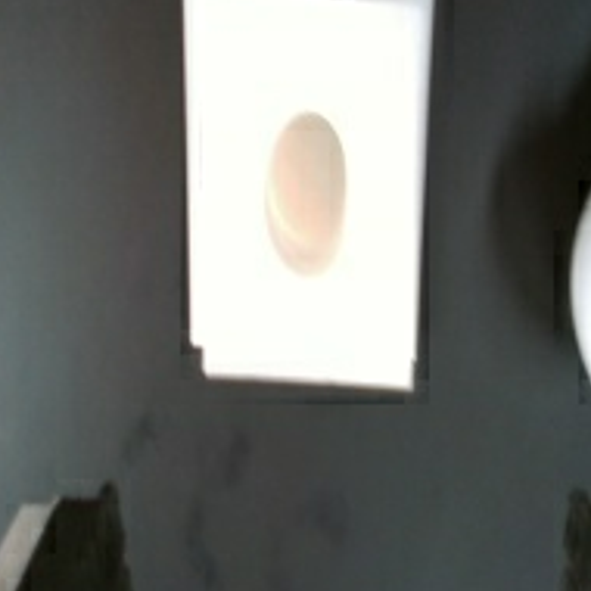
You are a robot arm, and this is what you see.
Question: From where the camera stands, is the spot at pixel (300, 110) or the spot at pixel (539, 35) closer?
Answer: The spot at pixel (300, 110).

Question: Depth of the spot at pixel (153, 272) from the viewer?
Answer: Around 7.7 in.

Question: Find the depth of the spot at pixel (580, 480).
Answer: Around 8.2 in.

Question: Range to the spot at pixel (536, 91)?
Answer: Around 7.3 in.

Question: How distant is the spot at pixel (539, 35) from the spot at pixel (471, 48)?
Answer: Around 1.0 in.

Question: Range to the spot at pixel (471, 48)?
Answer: Around 7.2 in.

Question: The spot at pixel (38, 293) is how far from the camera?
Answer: Around 7.7 in.

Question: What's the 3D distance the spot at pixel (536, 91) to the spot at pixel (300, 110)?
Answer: Around 4.3 in.

